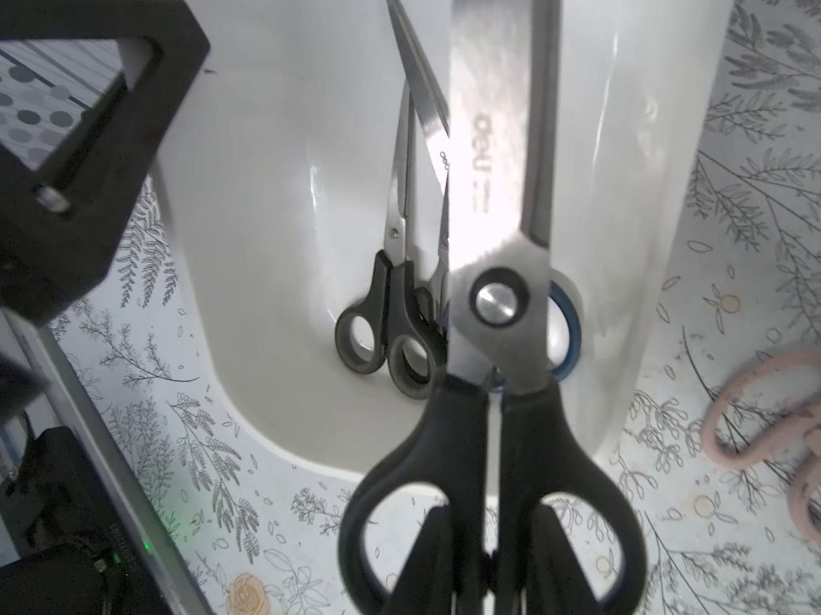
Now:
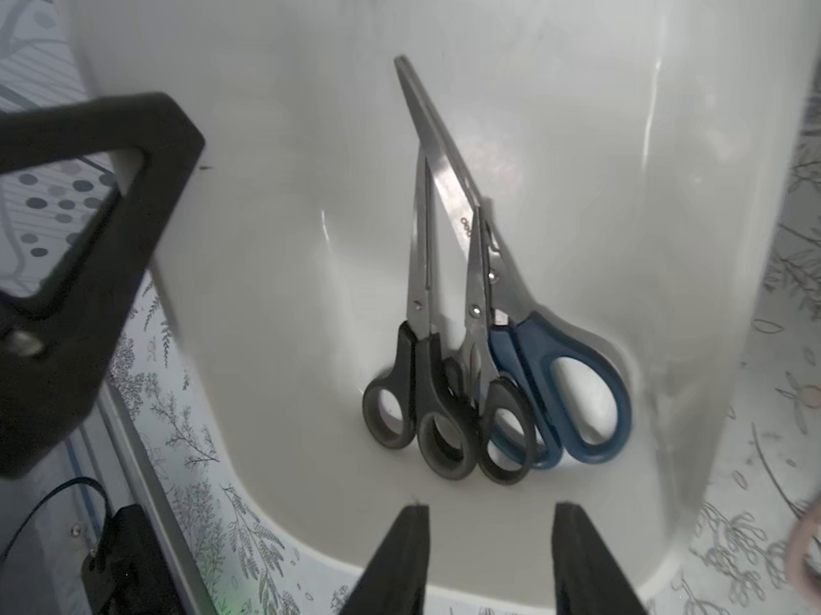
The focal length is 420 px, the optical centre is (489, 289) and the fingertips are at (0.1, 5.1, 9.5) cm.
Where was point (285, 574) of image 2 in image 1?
[242, 482]
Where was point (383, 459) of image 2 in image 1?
[352, 383]
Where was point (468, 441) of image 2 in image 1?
[435, 362]
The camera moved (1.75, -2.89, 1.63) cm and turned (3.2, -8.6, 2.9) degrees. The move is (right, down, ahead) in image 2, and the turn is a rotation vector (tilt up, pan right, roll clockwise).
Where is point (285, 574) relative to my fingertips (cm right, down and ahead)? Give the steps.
Match in image 1: (242, 482)
Lens distortion: small, but non-square pixels can throw off triangulation
Depth ≈ 25.6 cm
Right of the camera ≈ -12.5 cm
Down from the camera ≈ 16.2 cm
Offset = (right, down, depth) - fingertips = (-12.5, 16.2, 25.6) - (0.1, 5.1, 9.5) = (-12.6, 11.1, 16.1) cm
Would closing now pinch that exact spot? no
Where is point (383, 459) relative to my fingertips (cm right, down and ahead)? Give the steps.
Match in image 1: (352, 383)
Lens distortion: small, but non-square pixels can throw off triangulation
Depth ≈ 20.3 cm
Right of the camera ≈ -5.1 cm
Down from the camera ≈ 7.6 cm
Offset = (right, down, depth) - fingertips = (-5.1, 7.6, 20.3) - (0.1, 5.1, 9.5) = (-5.2, 2.5, 10.8) cm
Would closing now pinch that exact spot? no
